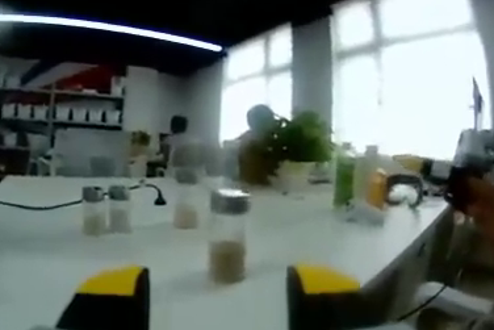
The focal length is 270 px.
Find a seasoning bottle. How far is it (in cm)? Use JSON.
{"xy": [229, 203], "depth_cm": 34.1}
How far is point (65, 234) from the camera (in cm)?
44.6
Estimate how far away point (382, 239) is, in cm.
48.8
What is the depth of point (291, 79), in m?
3.40
